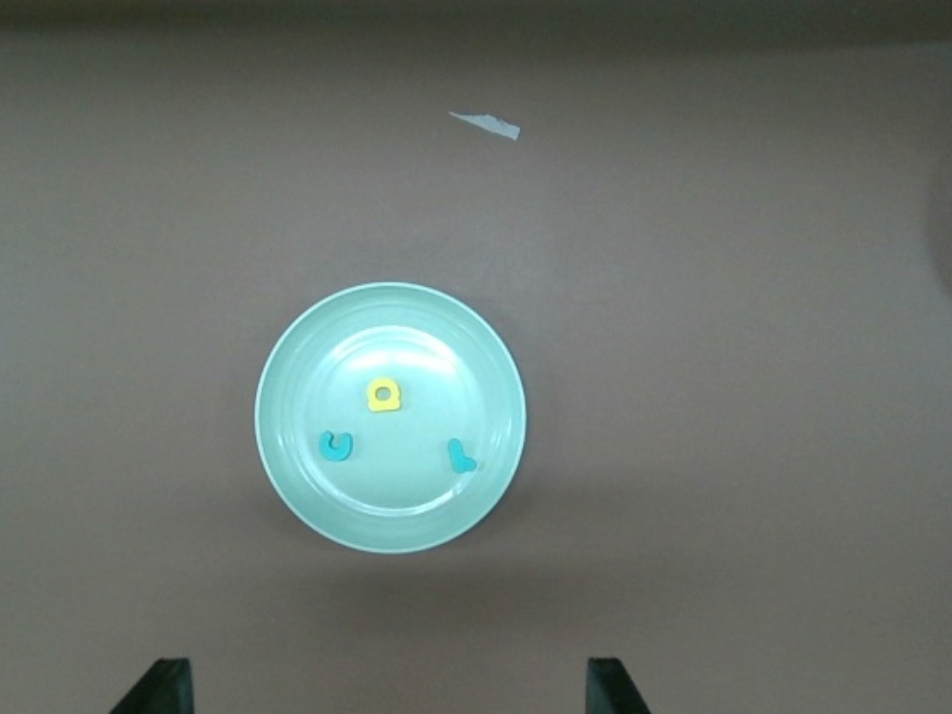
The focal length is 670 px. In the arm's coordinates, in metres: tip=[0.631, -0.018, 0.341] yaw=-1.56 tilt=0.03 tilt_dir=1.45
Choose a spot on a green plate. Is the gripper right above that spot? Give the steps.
Green plate: at (391, 394)
Going straight down, the gripper lands at: (434, 464)
Offset right in the picture ≈ -0.031 m
Offset up in the picture ≈ 0.052 m
Picture right, in the arm's axes = (cos(yaw), sin(yaw)) = (cos(-1.56), sin(-1.56)) = (0.011, -1.000)
Picture up, in the arm's axes = (-sin(yaw), cos(yaw)) = (1.000, 0.011)
Move = offset right · picture right + offset up · picture up = -0.031 · (0.011, -1.000) + 0.052 · (1.000, 0.011) = (0.052, 0.032) m
New position = tip + move = (0.631, -0.018) + (0.052, 0.032) = (0.683, 0.014) m
Length of the move = √(0.052² + 0.032²) = 0.061 m
Lined up (within 0.02 m)? 0.061 ≥ 0.02, so no
